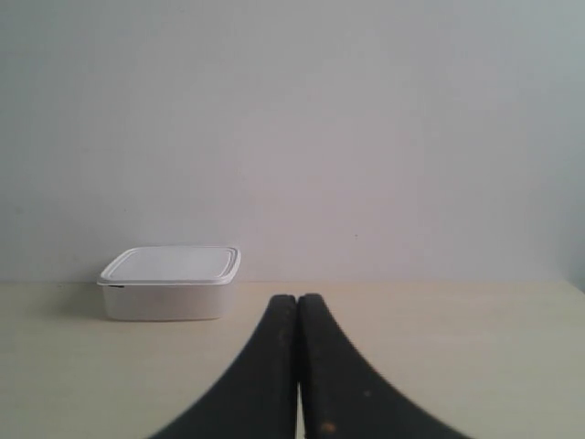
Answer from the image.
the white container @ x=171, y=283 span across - 16.7 centimetres
